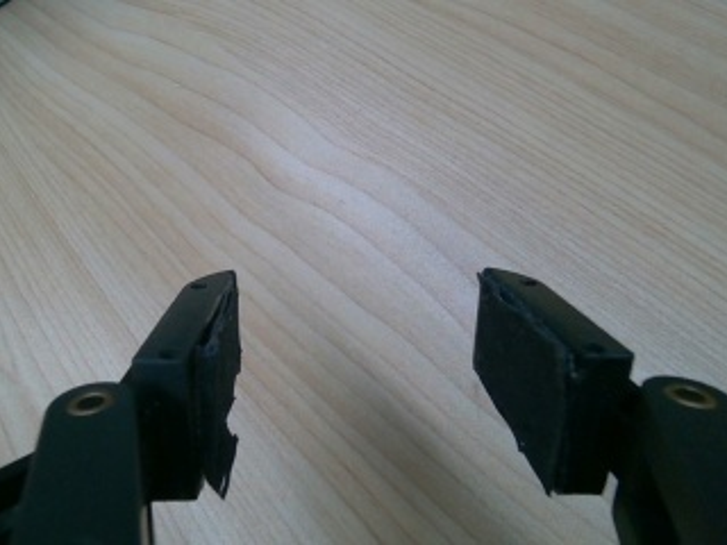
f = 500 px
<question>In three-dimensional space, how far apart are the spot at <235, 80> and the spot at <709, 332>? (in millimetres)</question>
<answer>187</answer>
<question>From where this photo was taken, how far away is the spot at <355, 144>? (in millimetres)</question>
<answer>183</answer>
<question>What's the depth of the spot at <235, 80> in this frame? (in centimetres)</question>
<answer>20.1</answer>
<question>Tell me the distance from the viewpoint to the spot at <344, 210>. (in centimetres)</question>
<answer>17.1</answer>
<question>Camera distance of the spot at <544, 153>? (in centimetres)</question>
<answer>17.9</answer>
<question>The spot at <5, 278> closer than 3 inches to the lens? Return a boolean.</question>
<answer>False</answer>
